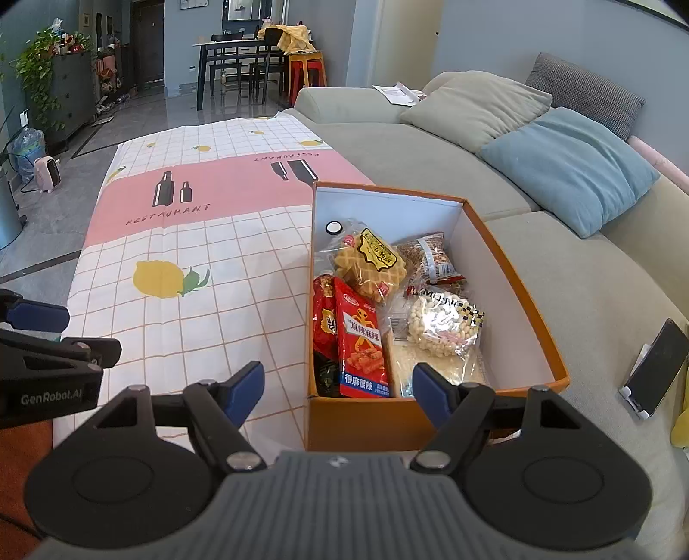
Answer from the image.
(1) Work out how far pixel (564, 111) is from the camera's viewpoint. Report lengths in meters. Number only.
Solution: 0.74
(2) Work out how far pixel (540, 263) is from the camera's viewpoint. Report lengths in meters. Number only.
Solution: 0.52
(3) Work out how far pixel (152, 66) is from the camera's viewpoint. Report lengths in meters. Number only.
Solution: 3.57
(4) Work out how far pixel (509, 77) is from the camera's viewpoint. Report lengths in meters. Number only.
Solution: 1.08
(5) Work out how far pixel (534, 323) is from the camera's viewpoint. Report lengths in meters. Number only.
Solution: 0.26
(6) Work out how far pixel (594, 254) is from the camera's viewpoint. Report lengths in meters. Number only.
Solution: 0.56
